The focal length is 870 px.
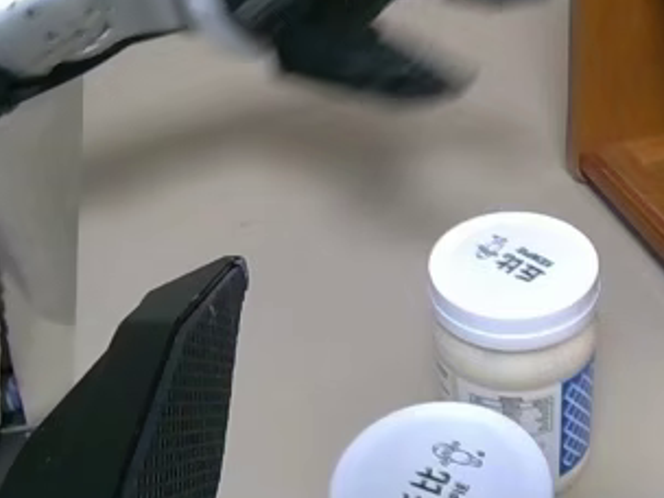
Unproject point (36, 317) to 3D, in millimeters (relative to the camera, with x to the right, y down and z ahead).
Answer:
(-385, 90, 1172)

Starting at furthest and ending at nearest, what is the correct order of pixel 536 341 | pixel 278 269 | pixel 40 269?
pixel 40 269 > pixel 278 269 > pixel 536 341

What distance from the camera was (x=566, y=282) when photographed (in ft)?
0.774

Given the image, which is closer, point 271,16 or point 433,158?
point 271,16

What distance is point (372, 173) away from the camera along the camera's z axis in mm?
464

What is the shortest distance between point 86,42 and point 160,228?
104mm

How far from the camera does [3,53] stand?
363mm

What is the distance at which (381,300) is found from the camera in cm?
37.5

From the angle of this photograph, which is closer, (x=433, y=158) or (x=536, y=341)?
(x=536, y=341)

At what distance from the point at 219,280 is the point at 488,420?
11.4 centimetres

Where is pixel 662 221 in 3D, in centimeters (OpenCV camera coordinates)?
(14.3, -1.2, 36.0)

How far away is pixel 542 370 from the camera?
238 millimetres

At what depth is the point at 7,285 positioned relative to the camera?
1138 mm

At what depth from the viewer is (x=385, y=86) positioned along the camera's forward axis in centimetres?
31.0

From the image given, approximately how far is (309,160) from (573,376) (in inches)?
10.56

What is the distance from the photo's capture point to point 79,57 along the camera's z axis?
1.259ft

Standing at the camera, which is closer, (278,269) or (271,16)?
(271,16)

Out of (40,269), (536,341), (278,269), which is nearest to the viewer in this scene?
(536,341)

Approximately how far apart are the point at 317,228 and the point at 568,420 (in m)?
0.203

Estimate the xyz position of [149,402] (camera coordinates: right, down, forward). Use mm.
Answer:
(-16, 14, 79)

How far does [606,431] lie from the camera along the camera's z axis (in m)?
0.299

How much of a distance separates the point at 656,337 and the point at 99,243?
264 millimetres

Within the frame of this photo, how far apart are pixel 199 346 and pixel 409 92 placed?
23.2 cm
